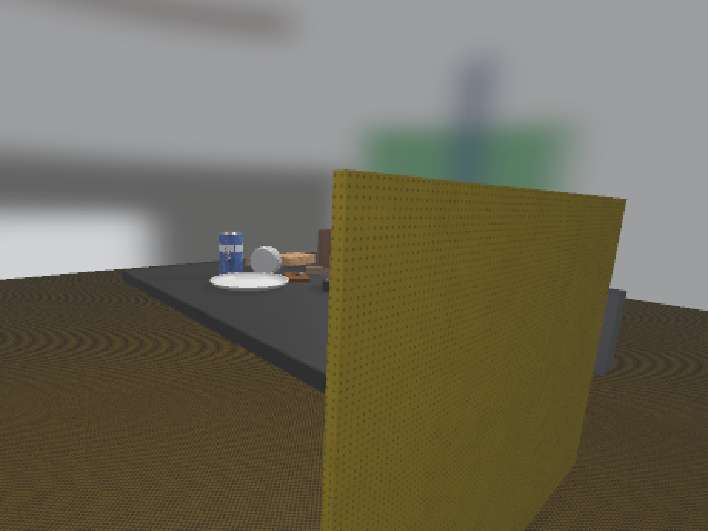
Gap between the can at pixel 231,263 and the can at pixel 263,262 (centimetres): 2.0 centimeters
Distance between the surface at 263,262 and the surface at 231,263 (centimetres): 8.8 centimeters
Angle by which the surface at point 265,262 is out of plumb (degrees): 0 deg
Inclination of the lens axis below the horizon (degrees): 9 deg
